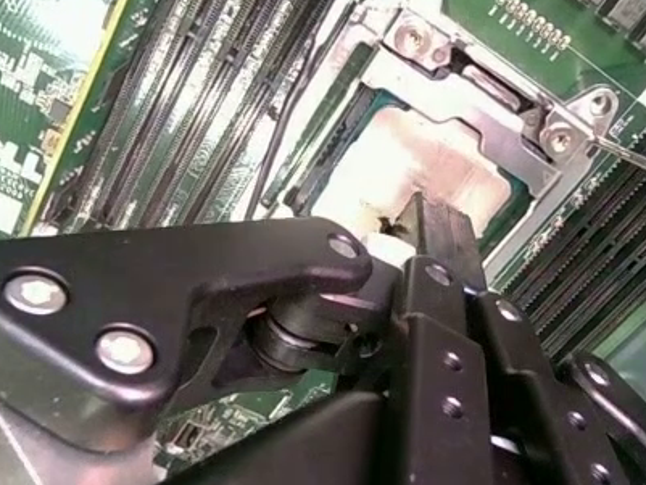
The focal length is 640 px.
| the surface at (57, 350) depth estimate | 6.7 centimetres |
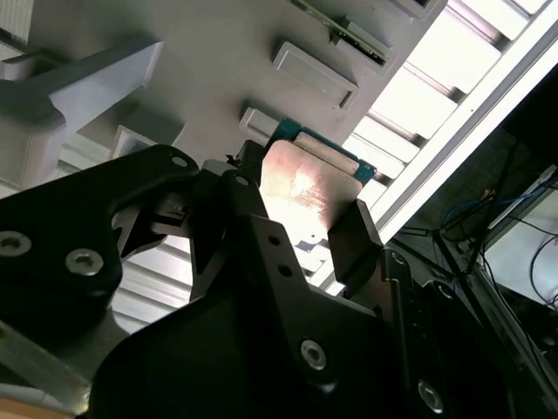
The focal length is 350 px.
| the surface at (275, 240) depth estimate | 8.9 centimetres |
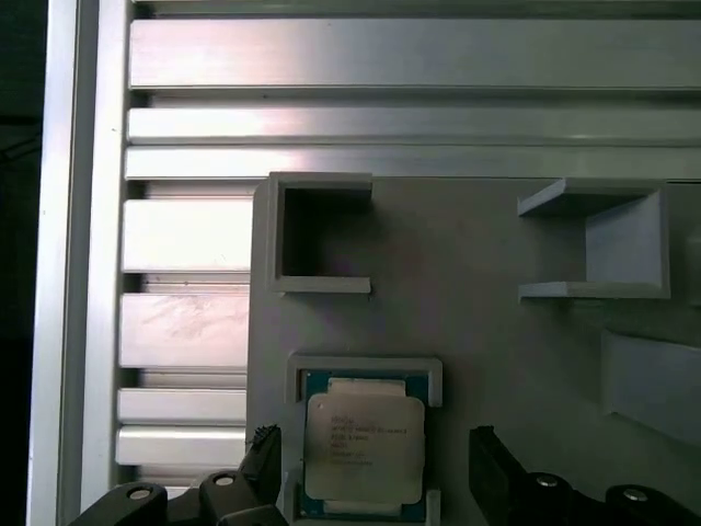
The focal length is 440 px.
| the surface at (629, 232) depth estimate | 14.7 centimetres |
